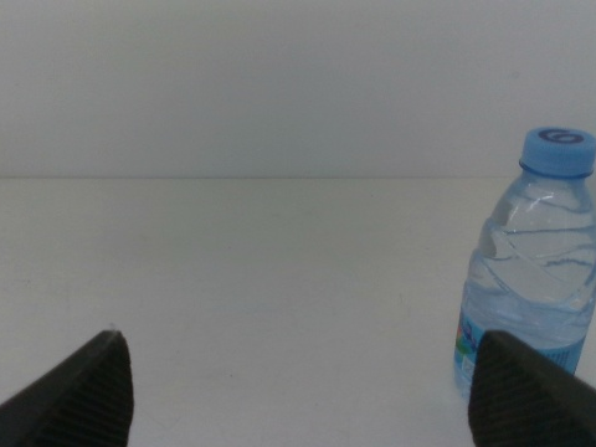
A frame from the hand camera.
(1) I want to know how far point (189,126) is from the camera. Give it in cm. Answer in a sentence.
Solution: The estimated depth of point (189,126) from the camera is 61.8 centimetres.
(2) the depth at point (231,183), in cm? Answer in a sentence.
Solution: Point (231,183) appears at a camera distance of 60.7 centimetres.
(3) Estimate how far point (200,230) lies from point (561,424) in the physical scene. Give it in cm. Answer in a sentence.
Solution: A string stretched from point (561,424) to point (200,230) would measure 45.0 centimetres.
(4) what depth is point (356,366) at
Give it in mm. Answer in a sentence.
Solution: The z-distance from the camera to point (356,366) is 365 millimetres.
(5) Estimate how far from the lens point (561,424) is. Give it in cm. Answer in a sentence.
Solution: Point (561,424) appears at a camera distance of 8.7 centimetres.
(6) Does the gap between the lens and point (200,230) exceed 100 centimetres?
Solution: No
